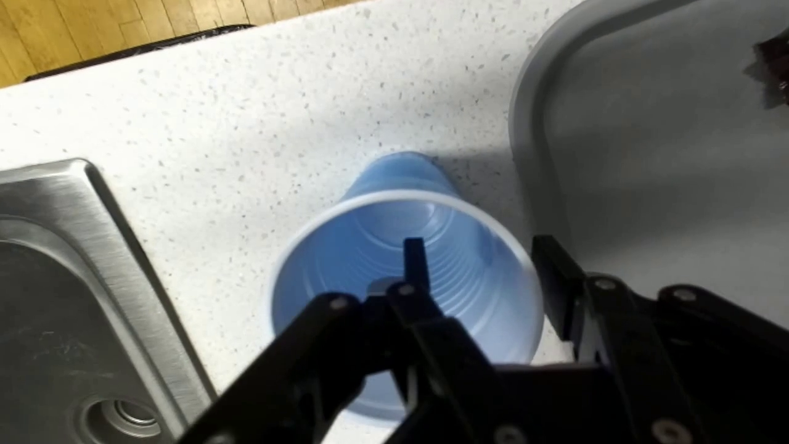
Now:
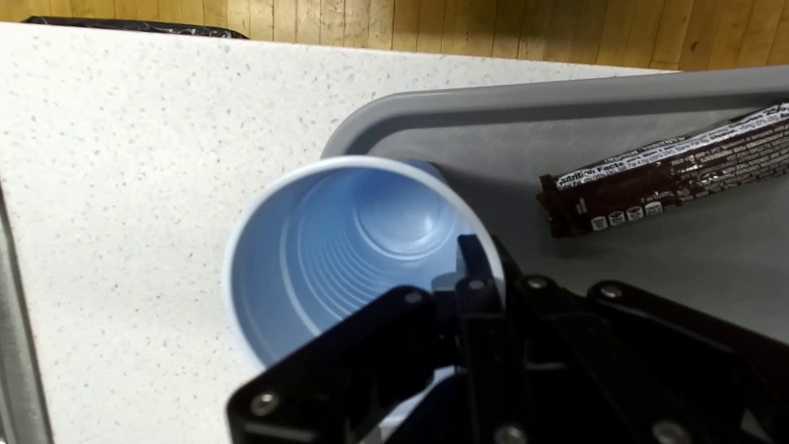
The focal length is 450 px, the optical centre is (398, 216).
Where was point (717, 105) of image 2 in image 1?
out of view
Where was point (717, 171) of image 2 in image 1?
out of view
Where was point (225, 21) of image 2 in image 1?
[196, 27]
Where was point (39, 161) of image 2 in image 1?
[178, 208]
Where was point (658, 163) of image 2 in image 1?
out of view
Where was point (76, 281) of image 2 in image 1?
[248, 322]
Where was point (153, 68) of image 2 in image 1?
[284, 62]
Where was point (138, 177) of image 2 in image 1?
[294, 191]
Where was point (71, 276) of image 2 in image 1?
[243, 318]
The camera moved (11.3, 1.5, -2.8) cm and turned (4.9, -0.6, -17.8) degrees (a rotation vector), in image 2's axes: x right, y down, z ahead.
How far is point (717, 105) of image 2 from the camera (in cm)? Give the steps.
Same point in image 1: out of view, so can't triangulate
Depth by eye ~ 22.5 cm
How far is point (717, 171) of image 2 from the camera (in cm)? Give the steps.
Same point in image 1: out of view, so can't triangulate
Depth by eye ~ 21.4 cm
